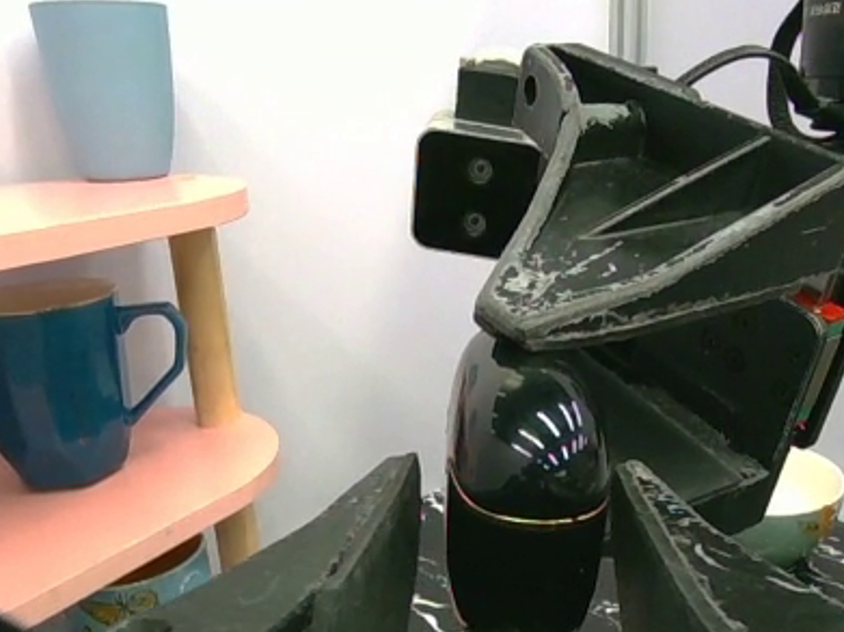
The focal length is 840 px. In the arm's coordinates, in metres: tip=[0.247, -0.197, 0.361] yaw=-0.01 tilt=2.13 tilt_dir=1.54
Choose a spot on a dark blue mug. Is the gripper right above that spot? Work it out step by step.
Dark blue mug: pixel (42, 350)
Spot straight below the gripper: (512, 483)
Gap right in the picture ≈ -0.259 m
Gap up in the picture ≈ 0.294 m
Picture right, in the arm's axes = (cos(yaw), sin(yaw)) = (cos(-0.01), sin(-0.01)) = (1.000, -0.010)
Picture up, in the arm's axes = (-sin(yaw), cos(yaw)) = (0.010, 1.000)
Move = gap right * picture right + gap up * picture up = -0.259 * (1.000, -0.010) + 0.294 * (0.010, 1.000) = (-0.256, 0.297) m
Target = tip + move = (0.247, -0.197) + (-0.256, 0.297) = (-0.009, 0.100) m
Distance to move = sqrt((-0.256)^2 + 0.297^2) = 0.392 m
Lined up (within 0.02 m)? 0.392 >= 0.02, so no
